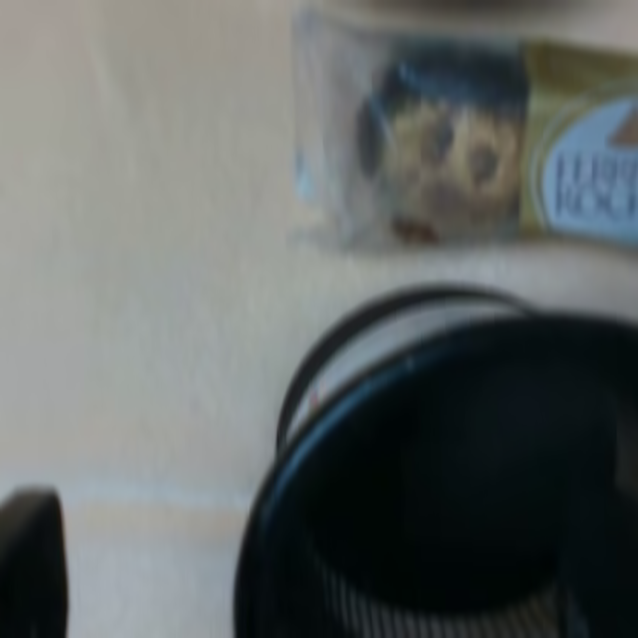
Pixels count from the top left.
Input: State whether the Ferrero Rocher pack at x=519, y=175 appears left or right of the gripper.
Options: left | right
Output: right
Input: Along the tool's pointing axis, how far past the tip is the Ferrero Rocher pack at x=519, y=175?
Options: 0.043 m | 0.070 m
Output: 0.070 m
